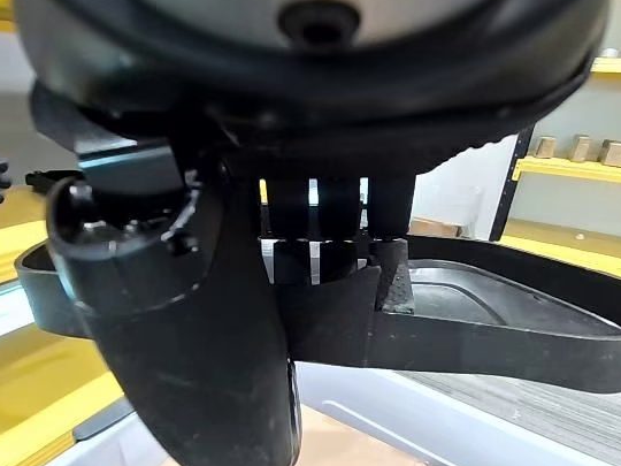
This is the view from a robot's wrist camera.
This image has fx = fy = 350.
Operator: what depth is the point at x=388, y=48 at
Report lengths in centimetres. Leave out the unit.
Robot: 4.9
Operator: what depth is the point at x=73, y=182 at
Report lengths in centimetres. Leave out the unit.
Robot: 6.3
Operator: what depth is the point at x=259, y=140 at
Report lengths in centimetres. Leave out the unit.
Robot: 6.3
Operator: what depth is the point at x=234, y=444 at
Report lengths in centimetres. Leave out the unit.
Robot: 7.6
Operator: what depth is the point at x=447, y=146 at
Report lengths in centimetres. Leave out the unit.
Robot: 6.6
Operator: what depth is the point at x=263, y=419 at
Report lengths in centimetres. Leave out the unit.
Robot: 7.5
